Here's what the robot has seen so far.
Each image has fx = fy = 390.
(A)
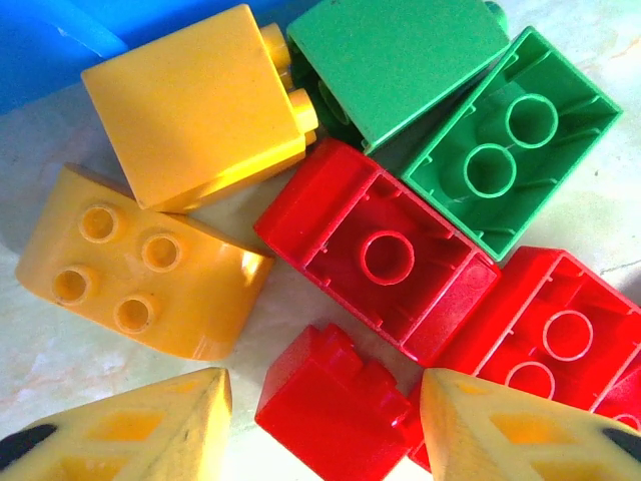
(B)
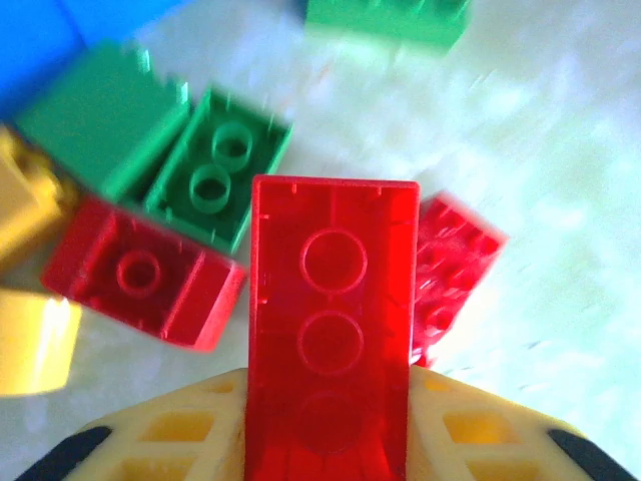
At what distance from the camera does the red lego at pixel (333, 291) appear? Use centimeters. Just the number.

7.5

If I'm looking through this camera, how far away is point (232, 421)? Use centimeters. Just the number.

6.6

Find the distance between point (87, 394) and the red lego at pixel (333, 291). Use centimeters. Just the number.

11.7

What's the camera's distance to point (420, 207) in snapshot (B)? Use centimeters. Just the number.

15.8

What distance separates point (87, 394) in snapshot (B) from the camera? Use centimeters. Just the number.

14.0

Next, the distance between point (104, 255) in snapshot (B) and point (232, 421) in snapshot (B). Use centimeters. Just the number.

8.4

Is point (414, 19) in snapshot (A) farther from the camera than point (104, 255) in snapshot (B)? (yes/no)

No.

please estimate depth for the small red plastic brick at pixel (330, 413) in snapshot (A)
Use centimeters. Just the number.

8.7

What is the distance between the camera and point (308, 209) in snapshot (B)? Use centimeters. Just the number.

7.5

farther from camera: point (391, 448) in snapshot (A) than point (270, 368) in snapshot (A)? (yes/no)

No.

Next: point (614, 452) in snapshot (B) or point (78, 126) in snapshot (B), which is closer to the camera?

point (78, 126) in snapshot (B)

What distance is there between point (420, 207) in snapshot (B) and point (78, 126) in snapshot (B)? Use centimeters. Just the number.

12.1

